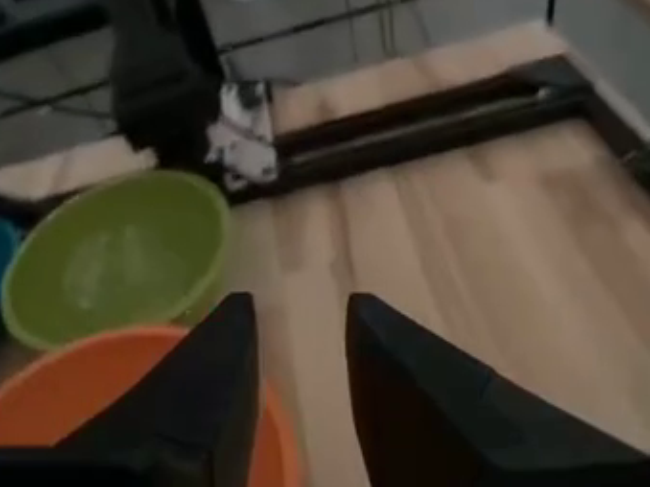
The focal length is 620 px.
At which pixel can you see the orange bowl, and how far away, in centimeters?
(62, 403), 38.2 centimeters

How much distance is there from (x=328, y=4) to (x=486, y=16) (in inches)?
28.00

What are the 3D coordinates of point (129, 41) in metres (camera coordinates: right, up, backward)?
(-0.161, 0.167, -0.485)

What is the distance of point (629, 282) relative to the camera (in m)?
0.461

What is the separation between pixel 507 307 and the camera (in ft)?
1.527

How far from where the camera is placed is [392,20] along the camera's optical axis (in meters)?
2.488

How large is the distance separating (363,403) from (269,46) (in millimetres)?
2627

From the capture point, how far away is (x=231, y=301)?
0.101 metres

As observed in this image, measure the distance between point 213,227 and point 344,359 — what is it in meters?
0.143

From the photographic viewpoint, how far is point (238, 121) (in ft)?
2.194

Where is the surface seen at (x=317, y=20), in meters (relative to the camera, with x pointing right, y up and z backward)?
(-0.036, 0.942, -2.578)

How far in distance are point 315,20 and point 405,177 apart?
2221mm

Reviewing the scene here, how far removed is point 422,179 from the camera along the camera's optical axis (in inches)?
22.71

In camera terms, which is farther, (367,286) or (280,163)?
(280,163)

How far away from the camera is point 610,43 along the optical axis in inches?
26.35

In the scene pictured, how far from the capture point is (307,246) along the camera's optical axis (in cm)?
54.4

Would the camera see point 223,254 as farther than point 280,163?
No

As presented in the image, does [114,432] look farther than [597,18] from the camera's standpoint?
No
